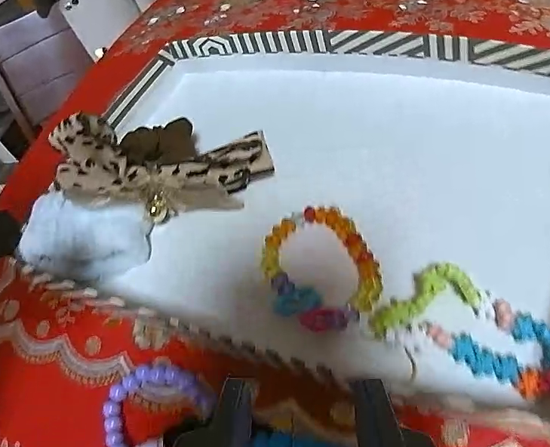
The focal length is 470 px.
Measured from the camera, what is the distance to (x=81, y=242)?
26.1cm

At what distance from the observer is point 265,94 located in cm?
34.0

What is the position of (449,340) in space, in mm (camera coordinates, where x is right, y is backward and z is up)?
(75, -186, -49)

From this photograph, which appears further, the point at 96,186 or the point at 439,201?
the point at 96,186

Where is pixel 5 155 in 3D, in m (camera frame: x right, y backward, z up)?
(-1.282, -1.947, 0.356)

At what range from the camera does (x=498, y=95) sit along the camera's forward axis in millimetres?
274

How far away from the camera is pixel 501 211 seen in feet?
0.73

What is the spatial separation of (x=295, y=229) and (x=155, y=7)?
453 millimetres

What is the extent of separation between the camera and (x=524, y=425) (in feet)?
0.44

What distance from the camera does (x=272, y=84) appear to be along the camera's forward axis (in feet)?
1.14

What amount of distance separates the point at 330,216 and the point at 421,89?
0.12m

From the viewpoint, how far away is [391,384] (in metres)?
0.19

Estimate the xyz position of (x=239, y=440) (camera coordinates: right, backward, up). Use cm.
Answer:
(-0.8, -9.2, -4.6)

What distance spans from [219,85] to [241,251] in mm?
172

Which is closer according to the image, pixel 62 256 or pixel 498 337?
pixel 498 337

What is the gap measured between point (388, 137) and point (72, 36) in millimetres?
802

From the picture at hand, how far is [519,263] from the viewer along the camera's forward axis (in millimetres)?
203

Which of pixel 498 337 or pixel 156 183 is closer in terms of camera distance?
pixel 498 337

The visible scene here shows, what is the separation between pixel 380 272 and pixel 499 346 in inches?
2.68

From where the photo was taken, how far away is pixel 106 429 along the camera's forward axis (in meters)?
0.21

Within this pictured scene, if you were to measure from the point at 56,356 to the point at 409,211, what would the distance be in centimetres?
22.3

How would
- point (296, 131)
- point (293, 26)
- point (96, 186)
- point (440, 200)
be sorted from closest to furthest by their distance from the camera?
point (440, 200), point (96, 186), point (296, 131), point (293, 26)

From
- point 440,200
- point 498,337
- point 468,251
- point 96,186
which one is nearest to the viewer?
point 498,337
